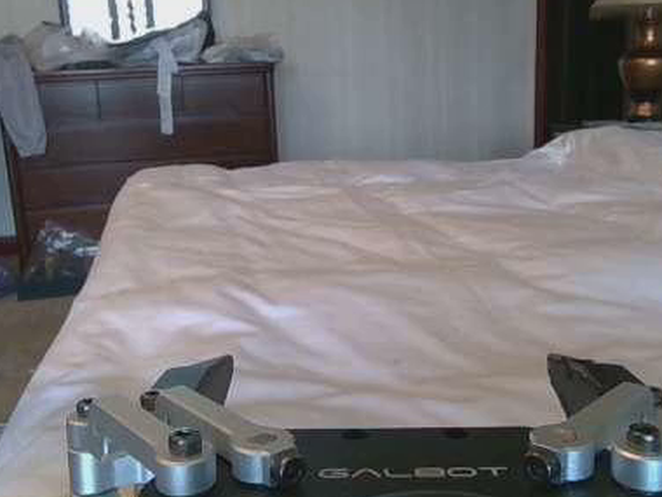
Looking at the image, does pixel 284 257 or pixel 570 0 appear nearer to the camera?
pixel 284 257

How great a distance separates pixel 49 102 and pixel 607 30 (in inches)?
112.32

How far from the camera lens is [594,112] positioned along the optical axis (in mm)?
3741

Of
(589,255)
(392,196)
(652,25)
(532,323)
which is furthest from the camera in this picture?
(652,25)

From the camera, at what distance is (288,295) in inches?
29.14

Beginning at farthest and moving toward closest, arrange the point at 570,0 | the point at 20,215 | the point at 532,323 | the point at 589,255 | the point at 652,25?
the point at 570,0, the point at 20,215, the point at 652,25, the point at 589,255, the point at 532,323

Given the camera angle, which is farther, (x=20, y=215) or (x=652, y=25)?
(x=20, y=215)

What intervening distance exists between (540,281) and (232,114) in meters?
2.462

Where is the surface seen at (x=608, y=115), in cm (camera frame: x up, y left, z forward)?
(73.7, -154.5, 372.1)

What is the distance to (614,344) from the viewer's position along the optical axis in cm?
63.1

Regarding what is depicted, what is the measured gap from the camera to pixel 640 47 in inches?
100.07

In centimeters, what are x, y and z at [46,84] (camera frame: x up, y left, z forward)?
(68.6, 118.7, 286.5)

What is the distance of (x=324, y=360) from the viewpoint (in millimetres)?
612

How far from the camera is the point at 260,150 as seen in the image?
313.9 centimetres

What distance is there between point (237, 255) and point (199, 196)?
445 mm

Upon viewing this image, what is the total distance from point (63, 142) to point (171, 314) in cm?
249.1

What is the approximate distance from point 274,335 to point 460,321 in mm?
181

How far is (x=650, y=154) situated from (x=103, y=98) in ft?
7.426

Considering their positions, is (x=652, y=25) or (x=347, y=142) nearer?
(x=652, y=25)

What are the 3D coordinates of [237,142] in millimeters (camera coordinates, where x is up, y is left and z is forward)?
(483, 419, 3105)

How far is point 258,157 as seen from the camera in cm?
315.1

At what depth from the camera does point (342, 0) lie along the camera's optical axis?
3515 mm

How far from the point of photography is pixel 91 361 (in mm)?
641
